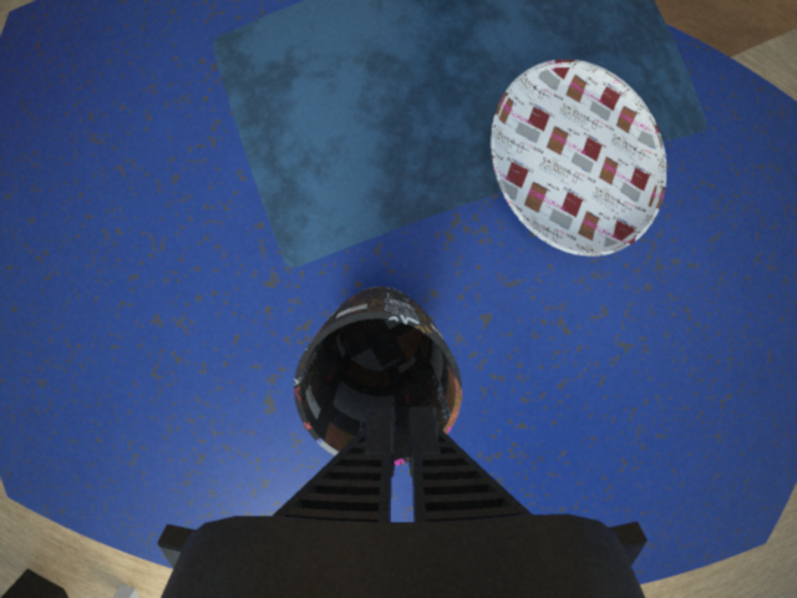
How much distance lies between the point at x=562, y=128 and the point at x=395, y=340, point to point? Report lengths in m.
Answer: 0.251
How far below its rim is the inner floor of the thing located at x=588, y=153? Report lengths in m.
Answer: 0.016
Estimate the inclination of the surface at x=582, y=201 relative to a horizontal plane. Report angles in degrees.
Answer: 0
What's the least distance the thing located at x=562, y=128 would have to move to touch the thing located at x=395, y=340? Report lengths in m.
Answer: 0.114
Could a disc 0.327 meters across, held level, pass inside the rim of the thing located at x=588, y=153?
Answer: no
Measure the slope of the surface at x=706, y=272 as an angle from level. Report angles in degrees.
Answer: 0
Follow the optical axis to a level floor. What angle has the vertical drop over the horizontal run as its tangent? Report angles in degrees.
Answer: 81
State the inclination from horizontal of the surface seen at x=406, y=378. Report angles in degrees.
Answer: 86
